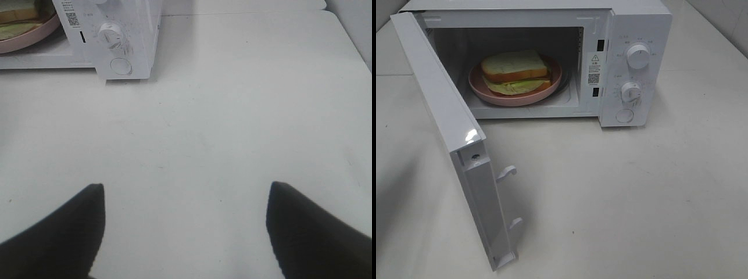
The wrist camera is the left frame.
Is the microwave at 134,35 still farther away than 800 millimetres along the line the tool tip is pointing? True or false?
False.

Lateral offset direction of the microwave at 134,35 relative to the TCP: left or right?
Left.

